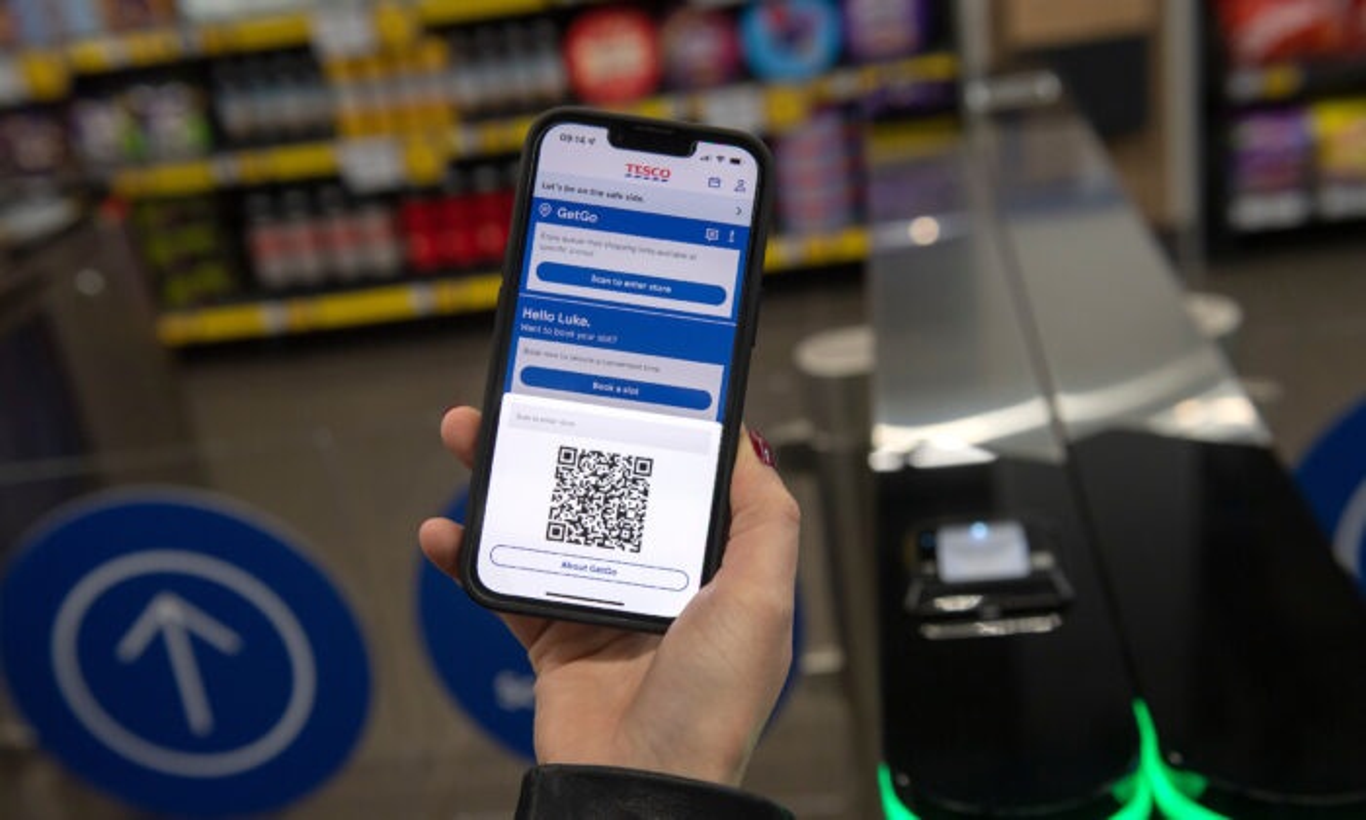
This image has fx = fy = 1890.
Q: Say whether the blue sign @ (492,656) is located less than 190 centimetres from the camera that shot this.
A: Yep.
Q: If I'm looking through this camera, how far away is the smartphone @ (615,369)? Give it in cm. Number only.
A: 55.0
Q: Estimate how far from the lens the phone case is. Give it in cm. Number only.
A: 56.1
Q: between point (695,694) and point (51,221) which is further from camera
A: point (51,221)
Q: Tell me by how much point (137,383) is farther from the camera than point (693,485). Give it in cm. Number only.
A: 116.4
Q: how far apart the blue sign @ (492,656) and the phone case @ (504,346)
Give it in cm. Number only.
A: 66.4
